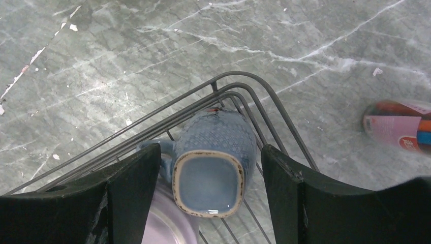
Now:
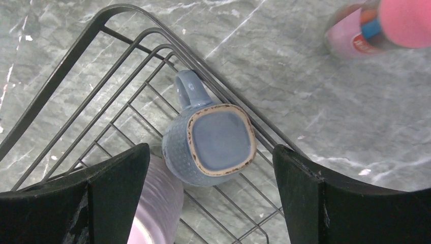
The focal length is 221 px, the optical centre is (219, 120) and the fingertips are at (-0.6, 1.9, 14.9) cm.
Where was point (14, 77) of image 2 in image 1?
[41, 61]
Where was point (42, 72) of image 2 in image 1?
[75, 66]
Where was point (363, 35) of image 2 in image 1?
[417, 140]
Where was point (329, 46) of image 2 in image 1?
[367, 127]
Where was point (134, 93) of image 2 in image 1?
[171, 115]
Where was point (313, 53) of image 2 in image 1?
[349, 127]
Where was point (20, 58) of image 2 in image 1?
[55, 44]
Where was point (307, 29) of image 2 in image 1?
[350, 105]
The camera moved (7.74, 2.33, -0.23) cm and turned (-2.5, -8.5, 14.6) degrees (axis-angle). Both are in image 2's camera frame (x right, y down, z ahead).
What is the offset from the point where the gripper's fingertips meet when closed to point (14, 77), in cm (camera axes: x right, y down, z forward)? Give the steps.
Same point in image 1: (41, 61)
Lens distortion: small
With the camera's turn undone = (41, 61) rotated by (2.5, 8.5, -14.6) degrees = (79, 96)
Disparity in x = 79 - 14 = 65 px
Pixels from centre = 79 - 219 = -140 px
Depth = (focal length * move right - pixels from centre * move ahead) / disparity = (221 * 7.74 - (-140) * (-0.23)) / 65 = (1710.54 - 32.2) / 65 = 1678.34 / 65 = 25.8 cm
Right of the camera: about -24.2 cm
Down from the camera: about -5.1 cm
From the fingertips = (right, down, depth) - fingertips = (-24.2, -5.1, 25.8) - (-0.6, 1.9, 14.9) = (-23.6, -7.0, 10.9) cm
Between the fingers? no
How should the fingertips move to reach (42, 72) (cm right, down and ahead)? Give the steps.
Same point in image 1: (75, 66)
Lens distortion: small
With the camera's turn undone = (75, 66) rotated by (2.5, 8.5, -14.6) degrees = (108, 92)
Disparity in x = 108 - 42 = 66 px
Pixels from centre = 108 - 219 = -111 px
Depth = (focal length * move right - pixels from centre * move ahead) / disparity = (221 * 7.74 - (-111) * (-0.23)) / 66 = (1710.54 - 25.53) / 66 = 1685.01 / 66 = 25.5 cm
Right of the camera: about -20.7 cm
Down from the camera: about -5.6 cm
From the fingertips = (right, down, depth) - fingertips = (-20.7, -5.6, 25.5) - (-0.6, 1.9, 14.9) = (-20.1, -7.5, 10.6) cm
Between the fingers? no
